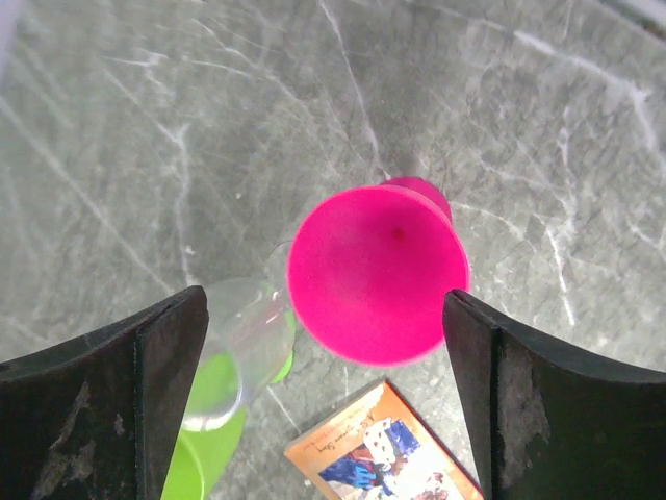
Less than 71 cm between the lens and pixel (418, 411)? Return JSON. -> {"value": true}
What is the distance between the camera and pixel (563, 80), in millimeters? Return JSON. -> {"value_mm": 292}
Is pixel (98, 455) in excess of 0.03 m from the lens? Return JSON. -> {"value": true}
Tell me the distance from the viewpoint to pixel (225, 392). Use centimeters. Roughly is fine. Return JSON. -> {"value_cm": 21}
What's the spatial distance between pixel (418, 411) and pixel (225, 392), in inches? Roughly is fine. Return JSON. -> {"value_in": 9}
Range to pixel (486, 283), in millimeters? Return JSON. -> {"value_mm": 335}
